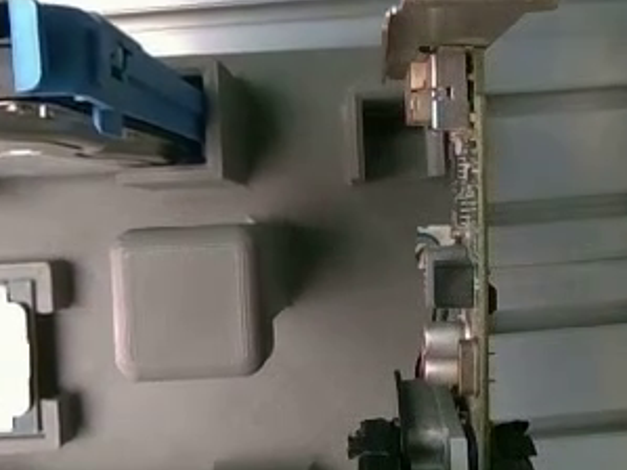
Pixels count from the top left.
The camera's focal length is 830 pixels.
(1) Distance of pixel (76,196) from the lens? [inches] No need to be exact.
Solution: It's about 12 inches away.
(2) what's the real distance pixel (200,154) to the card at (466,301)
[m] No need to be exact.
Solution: approx 0.13 meters
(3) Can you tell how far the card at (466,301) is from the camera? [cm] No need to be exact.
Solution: It's 15 centimeters away.
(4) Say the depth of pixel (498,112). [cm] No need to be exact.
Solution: Approximately 30 centimeters.
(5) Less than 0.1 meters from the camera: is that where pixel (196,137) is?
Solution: No
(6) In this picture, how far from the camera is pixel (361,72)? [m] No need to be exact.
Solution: About 0.30 meters.
